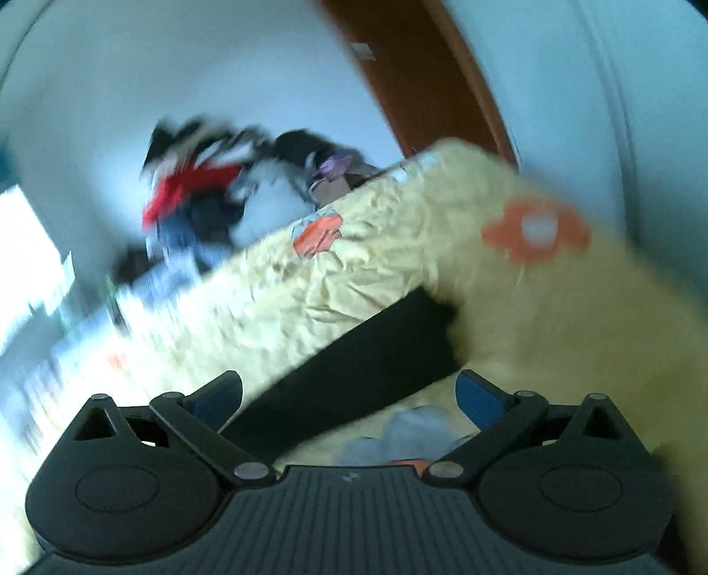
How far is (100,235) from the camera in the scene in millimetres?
2359

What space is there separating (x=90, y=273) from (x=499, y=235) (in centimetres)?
287.5

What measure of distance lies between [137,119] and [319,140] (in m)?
1.495

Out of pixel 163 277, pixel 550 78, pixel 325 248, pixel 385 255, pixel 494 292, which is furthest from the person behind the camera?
pixel 163 277

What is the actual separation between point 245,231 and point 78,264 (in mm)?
1576

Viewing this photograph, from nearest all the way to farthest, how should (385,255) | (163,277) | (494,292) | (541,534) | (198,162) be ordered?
(541,534) < (494,292) < (385,255) < (163,277) < (198,162)

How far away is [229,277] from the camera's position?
58.9cm

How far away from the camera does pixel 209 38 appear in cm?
159.6

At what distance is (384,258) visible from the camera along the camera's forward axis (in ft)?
1.120

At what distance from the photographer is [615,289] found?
0.543 ft

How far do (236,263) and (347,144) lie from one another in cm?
181.9

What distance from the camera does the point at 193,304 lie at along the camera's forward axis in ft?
1.984

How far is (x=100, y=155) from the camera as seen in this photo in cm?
199.9

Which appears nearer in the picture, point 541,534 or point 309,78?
point 541,534

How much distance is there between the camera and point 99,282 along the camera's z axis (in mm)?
2042

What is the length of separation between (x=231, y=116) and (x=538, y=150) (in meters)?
1.991

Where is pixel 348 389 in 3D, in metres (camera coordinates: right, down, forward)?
(-0.002, 0.064, 0.223)

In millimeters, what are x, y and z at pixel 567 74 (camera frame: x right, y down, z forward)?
(468, -484, 478)

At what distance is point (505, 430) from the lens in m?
0.069

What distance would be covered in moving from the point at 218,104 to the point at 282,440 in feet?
7.902

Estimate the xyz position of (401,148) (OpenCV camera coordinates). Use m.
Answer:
(0.345, -1.045, 2.135)

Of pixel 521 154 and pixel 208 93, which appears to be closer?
pixel 521 154

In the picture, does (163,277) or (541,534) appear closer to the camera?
(541,534)
